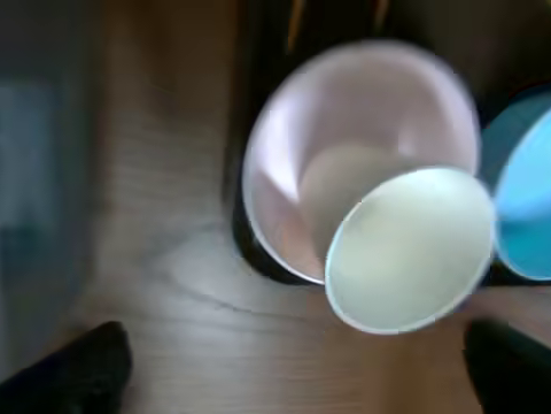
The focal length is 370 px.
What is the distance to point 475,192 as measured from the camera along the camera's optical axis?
5.14 inches

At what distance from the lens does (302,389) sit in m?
0.276

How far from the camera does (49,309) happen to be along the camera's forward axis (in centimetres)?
21.7

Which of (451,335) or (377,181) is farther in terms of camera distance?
(451,335)

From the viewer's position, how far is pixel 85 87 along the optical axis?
0.178 metres

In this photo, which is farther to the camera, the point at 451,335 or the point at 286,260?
the point at 451,335

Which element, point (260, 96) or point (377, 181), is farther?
point (260, 96)

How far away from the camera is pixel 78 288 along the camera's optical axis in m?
0.215

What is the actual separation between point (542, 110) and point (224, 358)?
24.1cm

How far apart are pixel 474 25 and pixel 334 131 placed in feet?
0.336

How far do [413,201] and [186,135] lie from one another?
11.8 cm

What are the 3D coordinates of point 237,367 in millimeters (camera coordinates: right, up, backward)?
(-26, -110, -257)

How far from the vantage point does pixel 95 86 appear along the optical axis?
178 mm

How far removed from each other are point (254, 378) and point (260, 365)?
0.041ft

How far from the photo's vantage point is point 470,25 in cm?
19.6

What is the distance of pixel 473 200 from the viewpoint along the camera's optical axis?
13.3cm

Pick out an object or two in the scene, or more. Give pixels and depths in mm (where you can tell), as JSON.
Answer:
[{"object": "small white cup", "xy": [409, 248], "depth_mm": 142}, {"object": "white bowl", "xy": [288, 161]}]

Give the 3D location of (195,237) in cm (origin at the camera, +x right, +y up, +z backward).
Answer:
(-4.5, -1.7, -21.5)
